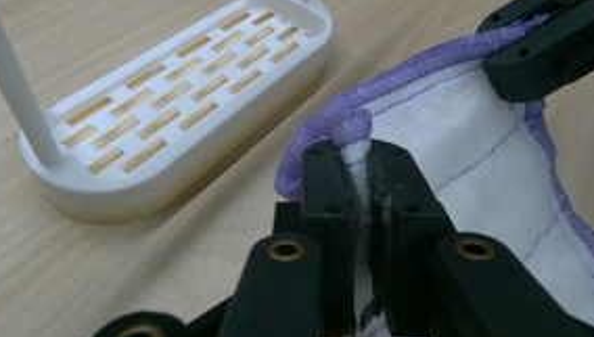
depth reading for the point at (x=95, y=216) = 18.1 centimetres.
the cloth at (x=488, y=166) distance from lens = 13.9 centimetres.
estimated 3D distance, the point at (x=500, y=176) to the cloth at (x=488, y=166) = 0.8 centimetres.
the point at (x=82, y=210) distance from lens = 17.8 centimetres.
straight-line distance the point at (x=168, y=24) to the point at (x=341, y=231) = 22.4 centimetres.
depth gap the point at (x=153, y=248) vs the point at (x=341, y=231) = 10.7 centimetres.
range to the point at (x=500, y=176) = 14.3 centimetres.
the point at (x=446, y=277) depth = 6.4 centimetres.
